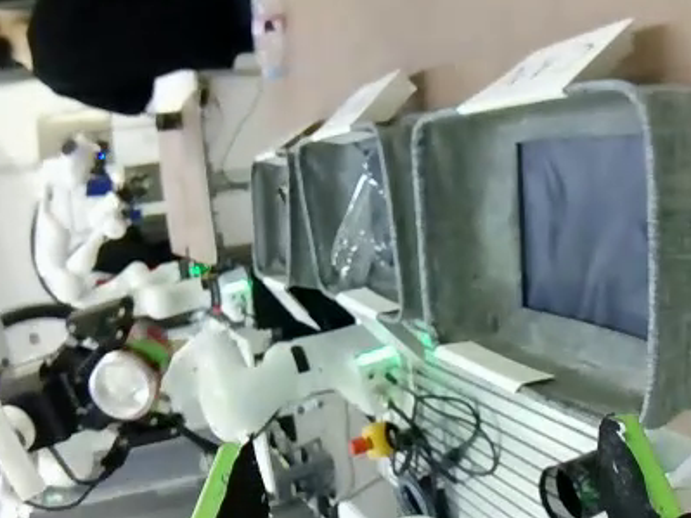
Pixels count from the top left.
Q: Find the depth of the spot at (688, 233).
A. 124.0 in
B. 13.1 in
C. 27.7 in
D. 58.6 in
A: B
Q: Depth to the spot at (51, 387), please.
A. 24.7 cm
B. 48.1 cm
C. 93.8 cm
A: B
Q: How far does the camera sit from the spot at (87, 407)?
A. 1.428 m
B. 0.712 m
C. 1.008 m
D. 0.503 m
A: D
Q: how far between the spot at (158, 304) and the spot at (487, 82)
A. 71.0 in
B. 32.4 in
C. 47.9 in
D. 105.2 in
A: A
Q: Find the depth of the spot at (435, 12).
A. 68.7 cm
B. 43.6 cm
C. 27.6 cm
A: A
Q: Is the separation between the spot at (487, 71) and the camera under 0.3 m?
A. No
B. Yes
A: A
